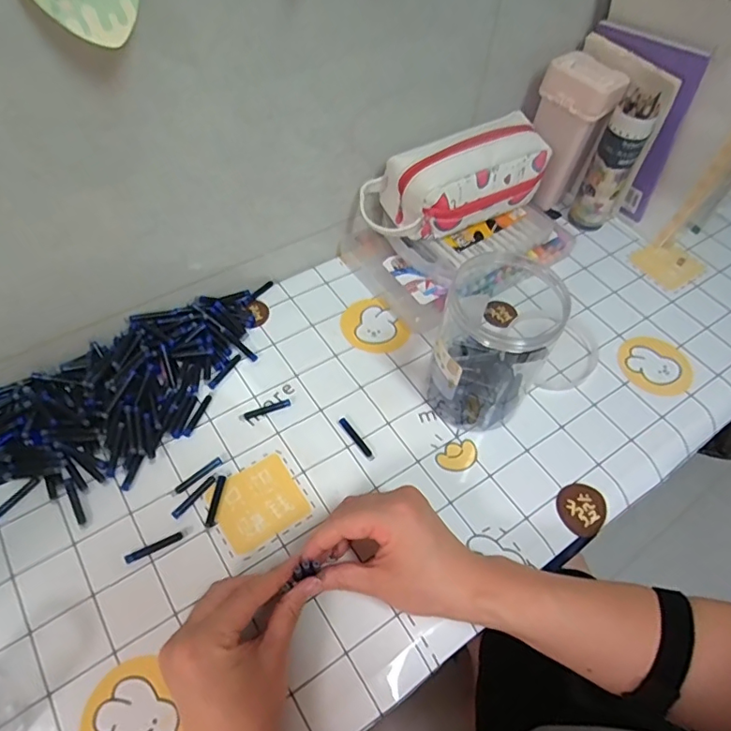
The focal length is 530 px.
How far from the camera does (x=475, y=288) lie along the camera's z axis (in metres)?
0.622

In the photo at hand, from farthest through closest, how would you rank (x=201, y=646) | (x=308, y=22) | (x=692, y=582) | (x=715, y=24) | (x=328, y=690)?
1. (x=692, y=582)
2. (x=715, y=24)
3. (x=308, y=22)
4. (x=328, y=690)
5. (x=201, y=646)

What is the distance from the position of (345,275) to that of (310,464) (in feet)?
0.846

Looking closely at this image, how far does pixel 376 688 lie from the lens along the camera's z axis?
40.1cm

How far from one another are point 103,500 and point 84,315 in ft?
0.603

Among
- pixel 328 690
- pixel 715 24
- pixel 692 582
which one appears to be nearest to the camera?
pixel 328 690

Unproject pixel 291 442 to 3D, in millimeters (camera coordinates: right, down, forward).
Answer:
(-71, 75, 513)

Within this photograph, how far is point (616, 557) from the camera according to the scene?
5.571ft

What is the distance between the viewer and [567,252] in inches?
27.11

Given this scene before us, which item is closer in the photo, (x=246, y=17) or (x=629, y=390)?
(x=246, y=17)

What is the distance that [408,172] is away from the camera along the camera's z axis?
1.868 ft

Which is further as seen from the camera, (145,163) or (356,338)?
(356,338)

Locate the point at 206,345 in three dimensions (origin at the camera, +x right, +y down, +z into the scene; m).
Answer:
(-0.166, -0.021, 0.554)

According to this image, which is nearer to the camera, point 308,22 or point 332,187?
point 308,22

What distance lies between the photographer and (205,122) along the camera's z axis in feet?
1.457

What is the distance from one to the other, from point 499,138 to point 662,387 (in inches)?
12.93

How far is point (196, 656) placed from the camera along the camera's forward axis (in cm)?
32.9

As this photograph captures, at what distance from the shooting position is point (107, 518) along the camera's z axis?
1.507 ft

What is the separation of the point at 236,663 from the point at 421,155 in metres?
0.504

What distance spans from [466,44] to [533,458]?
44.0 cm

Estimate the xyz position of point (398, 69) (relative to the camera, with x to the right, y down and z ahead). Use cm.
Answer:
(3.3, -29.8, 53.3)

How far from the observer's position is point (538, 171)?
61.9cm

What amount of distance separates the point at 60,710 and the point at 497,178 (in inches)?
24.41
